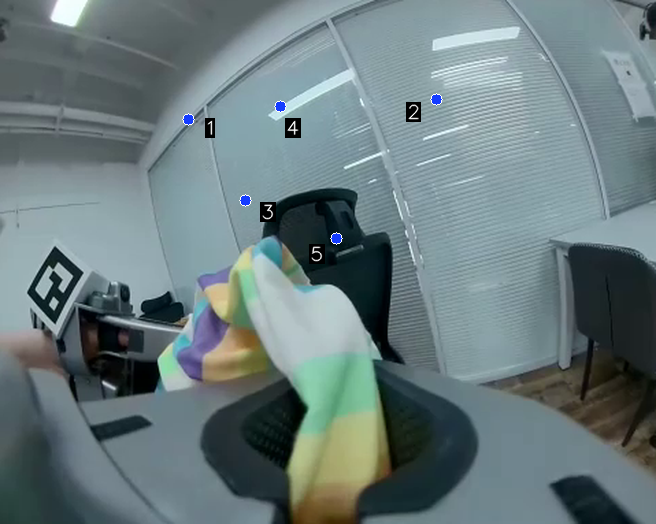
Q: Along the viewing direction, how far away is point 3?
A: 125.5 cm
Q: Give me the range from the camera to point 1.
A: 132.3 cm
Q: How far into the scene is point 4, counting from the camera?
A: 104.5 cm
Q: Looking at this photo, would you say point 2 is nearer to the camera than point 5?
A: no
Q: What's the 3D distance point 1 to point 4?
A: 93.1 cm
